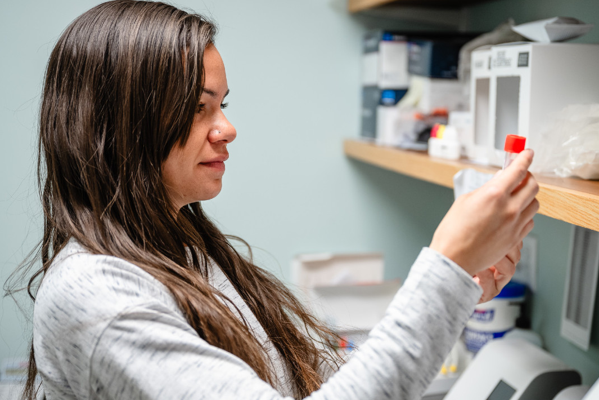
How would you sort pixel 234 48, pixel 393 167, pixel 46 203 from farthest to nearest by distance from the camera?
1. pixel 234 48
2. pixel 393 167
3. pixel 46 203

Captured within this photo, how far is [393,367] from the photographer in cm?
57

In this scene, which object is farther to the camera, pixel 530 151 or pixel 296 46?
pixel 296 46

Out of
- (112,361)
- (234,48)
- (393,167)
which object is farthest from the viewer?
(234,48)

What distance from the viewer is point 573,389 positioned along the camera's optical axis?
1.15 metres

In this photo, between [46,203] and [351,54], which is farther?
[351,54]

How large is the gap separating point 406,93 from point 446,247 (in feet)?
3.67

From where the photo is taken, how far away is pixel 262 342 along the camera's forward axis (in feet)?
2.75

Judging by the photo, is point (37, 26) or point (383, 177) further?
point (383, 177)

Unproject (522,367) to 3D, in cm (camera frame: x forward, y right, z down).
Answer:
(123, 48, 36)

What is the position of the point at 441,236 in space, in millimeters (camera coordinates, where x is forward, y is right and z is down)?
(612, 153, 39)

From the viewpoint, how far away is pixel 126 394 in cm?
59

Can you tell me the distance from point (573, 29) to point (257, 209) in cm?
108

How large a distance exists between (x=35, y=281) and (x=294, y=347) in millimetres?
927

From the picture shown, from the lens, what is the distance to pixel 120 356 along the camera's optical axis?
23.0 inches

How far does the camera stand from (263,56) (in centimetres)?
175

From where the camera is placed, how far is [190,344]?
59 cm

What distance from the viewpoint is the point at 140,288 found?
0.64 m

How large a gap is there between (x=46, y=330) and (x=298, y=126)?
1.27 m

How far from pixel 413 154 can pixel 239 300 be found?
26.1 inches

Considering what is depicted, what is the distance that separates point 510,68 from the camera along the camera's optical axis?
106 cm

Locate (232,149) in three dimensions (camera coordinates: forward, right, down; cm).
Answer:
(176, -21, -16)

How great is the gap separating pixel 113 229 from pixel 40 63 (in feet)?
3.70
